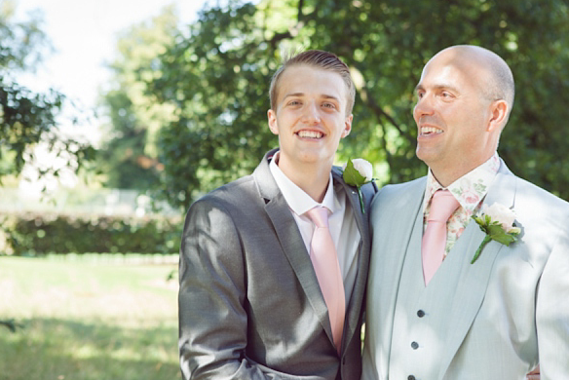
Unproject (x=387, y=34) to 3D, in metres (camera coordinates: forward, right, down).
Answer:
(6.71, 1.09, -1.64)

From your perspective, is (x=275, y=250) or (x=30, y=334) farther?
(x=30, y=334)

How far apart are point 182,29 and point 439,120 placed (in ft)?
13.2

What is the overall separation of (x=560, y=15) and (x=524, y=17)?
41 centimetres

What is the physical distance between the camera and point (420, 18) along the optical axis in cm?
658

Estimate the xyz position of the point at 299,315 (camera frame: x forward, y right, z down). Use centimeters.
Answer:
(274, 7, 54)

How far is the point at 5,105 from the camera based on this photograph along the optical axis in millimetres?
4264

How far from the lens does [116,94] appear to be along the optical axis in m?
41.2

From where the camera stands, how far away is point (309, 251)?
2883mm

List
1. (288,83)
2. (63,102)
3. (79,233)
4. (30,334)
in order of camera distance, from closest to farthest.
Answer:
(288,83)
(63,102)
(30,334)
(79,233)

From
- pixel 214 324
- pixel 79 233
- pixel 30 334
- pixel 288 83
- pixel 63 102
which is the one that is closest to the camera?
pixel 214 324

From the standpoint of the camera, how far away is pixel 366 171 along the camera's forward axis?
3.22 metres

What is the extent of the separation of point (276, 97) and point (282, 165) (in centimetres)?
35

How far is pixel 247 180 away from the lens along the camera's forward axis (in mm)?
3007

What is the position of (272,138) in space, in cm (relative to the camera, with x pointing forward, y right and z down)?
(618, -12, -50)

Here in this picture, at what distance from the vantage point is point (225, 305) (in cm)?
259

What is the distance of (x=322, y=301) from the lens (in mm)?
2711

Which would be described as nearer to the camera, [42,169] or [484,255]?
[484,255]

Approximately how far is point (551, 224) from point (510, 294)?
1.10ft

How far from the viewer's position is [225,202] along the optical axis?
9.22ft

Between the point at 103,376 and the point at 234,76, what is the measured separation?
10.2ft

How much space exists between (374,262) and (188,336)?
0.91 metres

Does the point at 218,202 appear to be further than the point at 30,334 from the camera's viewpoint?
No
